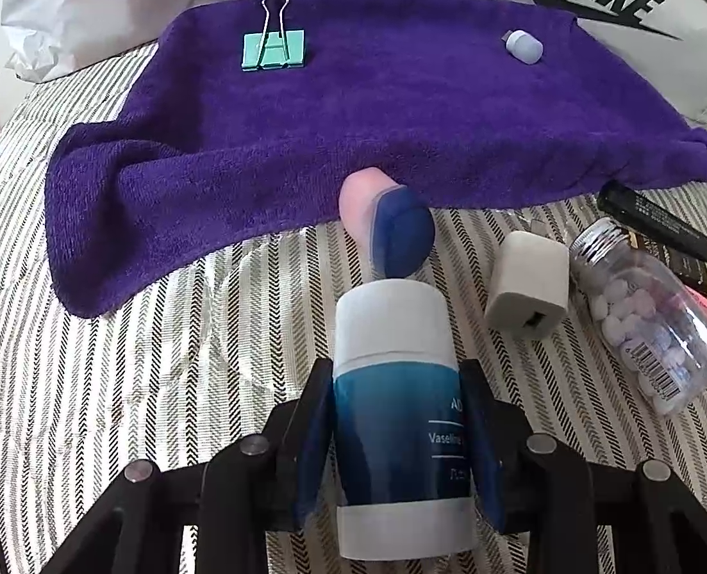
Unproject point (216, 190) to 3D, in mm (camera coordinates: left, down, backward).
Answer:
(52, -35, -139)

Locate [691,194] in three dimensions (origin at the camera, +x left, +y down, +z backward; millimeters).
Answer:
(-224, -61, -186)

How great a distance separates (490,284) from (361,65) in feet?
0.588

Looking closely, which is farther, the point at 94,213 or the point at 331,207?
the point at 331,207

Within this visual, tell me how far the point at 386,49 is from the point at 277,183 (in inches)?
6.90

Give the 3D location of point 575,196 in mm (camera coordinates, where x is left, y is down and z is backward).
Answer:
(-114, -47, -177)

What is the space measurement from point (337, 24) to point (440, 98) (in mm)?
121

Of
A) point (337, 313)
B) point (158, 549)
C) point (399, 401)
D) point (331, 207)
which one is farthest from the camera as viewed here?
point (331, 207)

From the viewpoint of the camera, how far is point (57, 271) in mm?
114

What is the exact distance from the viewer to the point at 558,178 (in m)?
0.160

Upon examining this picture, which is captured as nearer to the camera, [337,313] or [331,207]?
[337,313]

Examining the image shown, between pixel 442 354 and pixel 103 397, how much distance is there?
0.122 meters

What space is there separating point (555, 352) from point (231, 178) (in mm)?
136

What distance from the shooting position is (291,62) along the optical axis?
8.82 inches

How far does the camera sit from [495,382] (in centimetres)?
12.7

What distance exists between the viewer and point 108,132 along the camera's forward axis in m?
0.130

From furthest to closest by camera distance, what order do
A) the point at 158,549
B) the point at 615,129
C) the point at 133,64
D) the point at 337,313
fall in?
the point at 133,64 → the point at 615,129 → the point at 337,313 → the point at 158,549

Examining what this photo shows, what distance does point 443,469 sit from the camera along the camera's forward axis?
0.082m

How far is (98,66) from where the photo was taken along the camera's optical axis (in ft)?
0.862

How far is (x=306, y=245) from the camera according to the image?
160 mm

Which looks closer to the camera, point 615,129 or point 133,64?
point 615,129

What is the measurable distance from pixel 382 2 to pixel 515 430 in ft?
1.012

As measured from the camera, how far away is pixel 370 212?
0.424ft
